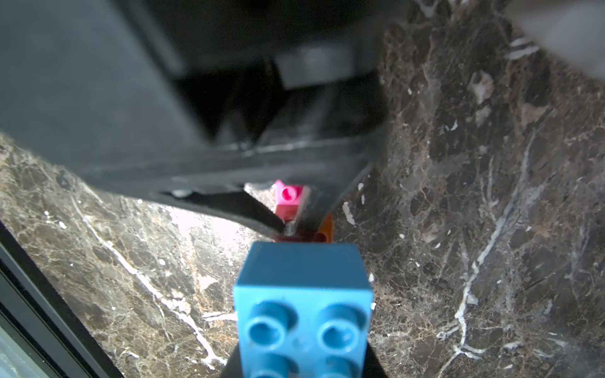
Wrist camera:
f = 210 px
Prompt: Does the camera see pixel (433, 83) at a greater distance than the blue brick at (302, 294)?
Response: yes

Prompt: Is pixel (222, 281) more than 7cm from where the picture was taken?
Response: yes

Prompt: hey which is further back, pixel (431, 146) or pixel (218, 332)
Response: pixel (218, 332)

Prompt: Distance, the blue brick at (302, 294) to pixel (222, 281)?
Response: 14.9cm

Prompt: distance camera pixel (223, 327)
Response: 19.3cm

